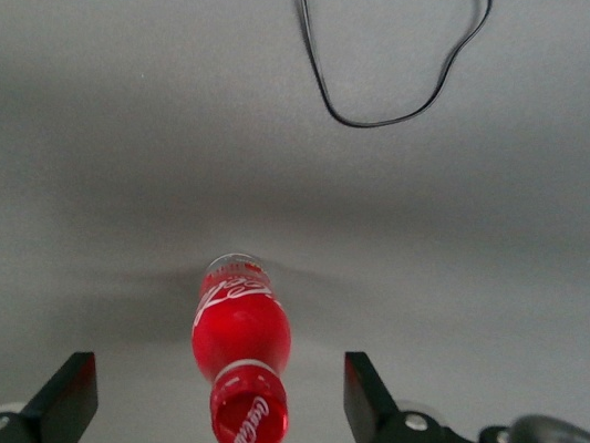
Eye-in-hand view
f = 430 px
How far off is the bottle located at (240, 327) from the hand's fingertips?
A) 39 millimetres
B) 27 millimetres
A
